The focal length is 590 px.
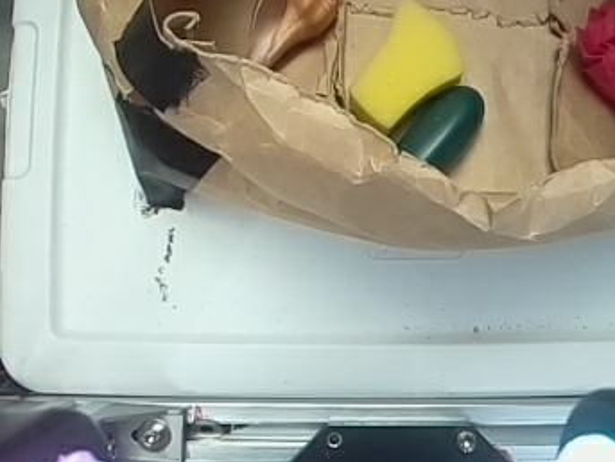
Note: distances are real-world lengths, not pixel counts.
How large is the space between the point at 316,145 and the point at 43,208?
186 mm

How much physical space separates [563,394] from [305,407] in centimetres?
12.3

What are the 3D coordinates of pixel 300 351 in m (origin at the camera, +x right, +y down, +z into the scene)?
(-0.004, 0.058, 0.282)

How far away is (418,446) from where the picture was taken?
0.852ft

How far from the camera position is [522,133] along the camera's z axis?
0.284m

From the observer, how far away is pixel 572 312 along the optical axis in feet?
0.908

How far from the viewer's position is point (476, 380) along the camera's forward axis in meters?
0.276

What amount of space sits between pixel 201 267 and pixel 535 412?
0.174 metres

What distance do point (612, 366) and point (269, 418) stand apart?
0.165 metres

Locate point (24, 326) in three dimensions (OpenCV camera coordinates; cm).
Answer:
(-14.1, 4.7, 29.1)

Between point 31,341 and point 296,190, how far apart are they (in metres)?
0.183

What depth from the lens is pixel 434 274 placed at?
0.925 feet

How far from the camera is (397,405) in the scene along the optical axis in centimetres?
27.8

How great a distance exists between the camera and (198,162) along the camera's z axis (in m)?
0.222

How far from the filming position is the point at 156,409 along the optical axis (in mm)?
283

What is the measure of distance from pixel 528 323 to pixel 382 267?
0.074 metres

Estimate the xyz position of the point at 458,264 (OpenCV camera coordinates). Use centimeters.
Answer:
(7.2, 1.6, 28.2)

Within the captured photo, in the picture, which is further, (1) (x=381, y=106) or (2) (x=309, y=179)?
(1) (x=381, y=106)

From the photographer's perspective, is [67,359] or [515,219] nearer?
[515,219]

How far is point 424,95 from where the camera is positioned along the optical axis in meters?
0.259

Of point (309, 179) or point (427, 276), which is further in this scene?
point (427, 276)
